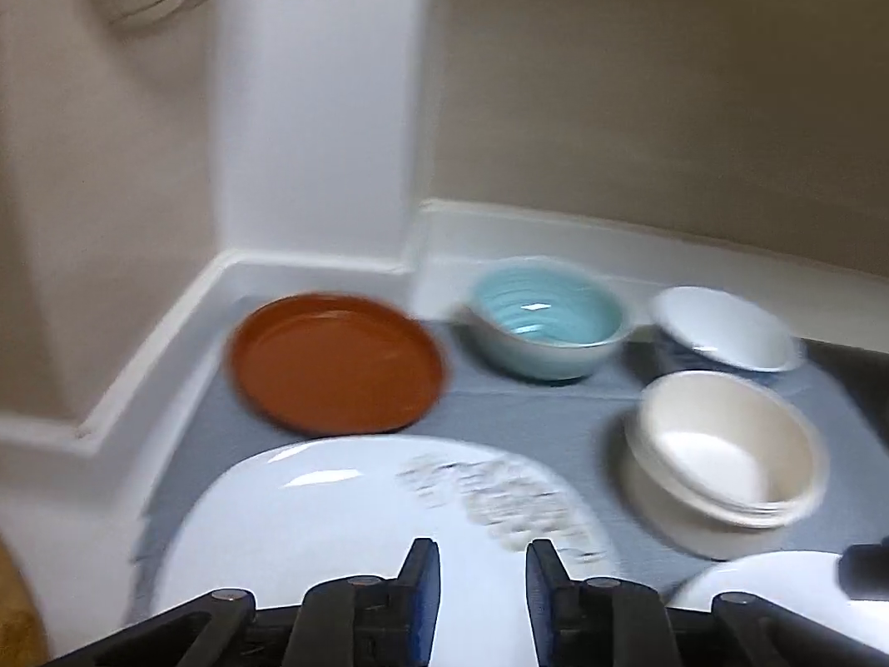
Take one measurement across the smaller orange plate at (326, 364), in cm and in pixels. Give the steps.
Physical span ≈ 14.5 cm
Edge pixels: (229, 358), (445, 370)
Apparent span = √((445 - 229)² + (370 - 358)²) = 216 px
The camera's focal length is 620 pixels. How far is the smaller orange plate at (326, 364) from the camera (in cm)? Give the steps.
Distance from the camera = focal length · physical span / apparent span = 620 · 14.5 / 216 = 41.6 cm
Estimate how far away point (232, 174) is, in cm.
41.7
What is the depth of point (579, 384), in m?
0.45
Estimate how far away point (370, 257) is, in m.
0.46
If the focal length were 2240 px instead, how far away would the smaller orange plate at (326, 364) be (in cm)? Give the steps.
Distance from the camera = focal length · physical span / apparent span = 2240 · 14.5 / 216 = 150.4 cm
